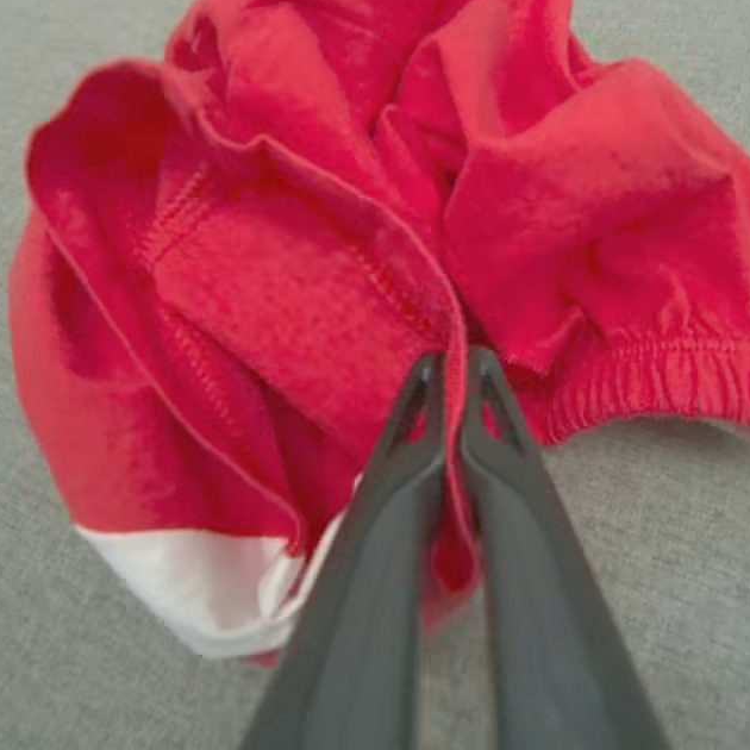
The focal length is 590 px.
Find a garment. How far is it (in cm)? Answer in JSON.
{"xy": [336, 191], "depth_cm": 11.1}
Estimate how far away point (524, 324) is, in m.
0.135
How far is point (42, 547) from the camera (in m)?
0.156
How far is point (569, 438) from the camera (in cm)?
15.3
